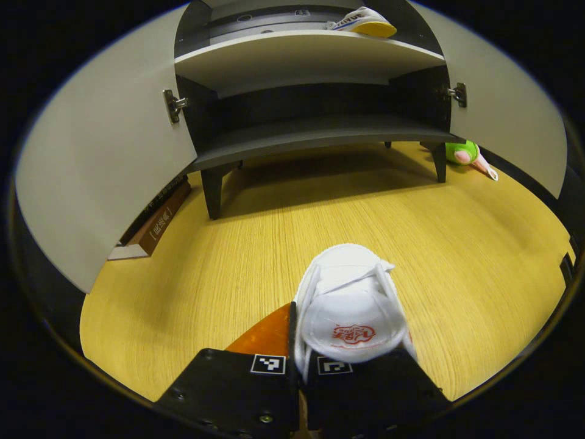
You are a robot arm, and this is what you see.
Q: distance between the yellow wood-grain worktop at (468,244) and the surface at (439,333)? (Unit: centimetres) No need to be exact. 15
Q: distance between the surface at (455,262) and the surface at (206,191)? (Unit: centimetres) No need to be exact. 39
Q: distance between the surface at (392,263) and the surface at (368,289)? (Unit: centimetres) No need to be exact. 8
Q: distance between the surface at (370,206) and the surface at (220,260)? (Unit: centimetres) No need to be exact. 24
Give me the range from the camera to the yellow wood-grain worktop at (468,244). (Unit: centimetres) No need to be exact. 18
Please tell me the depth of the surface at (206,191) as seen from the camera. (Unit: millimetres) 311
